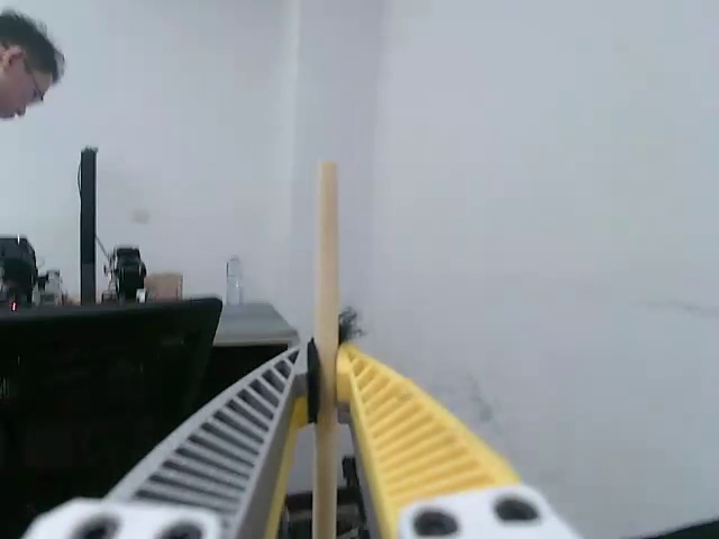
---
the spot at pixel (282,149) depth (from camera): 178 centimetres
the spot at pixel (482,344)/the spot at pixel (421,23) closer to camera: the spot at pixel (482,344)
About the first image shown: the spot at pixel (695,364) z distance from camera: 66 centimetres
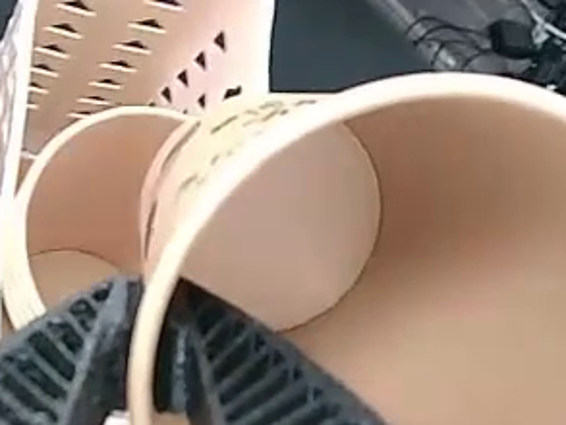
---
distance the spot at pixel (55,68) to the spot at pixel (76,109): 3 centimetres
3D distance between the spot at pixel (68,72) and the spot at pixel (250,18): 9 centimetres
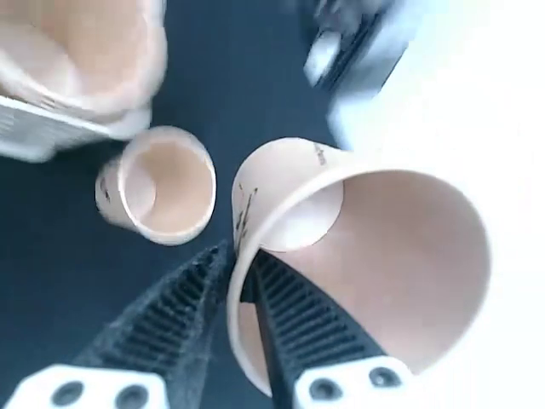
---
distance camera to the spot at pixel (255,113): 43 centimetres
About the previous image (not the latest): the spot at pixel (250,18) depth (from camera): 27 centimetres
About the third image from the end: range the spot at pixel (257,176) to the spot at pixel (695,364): 141 centimetres
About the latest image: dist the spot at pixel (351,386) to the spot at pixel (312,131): 43 centimetres
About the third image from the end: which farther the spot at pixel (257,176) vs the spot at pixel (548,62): the spot at pixel (257,176)
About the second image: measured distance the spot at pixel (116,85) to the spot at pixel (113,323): 23 centimetres
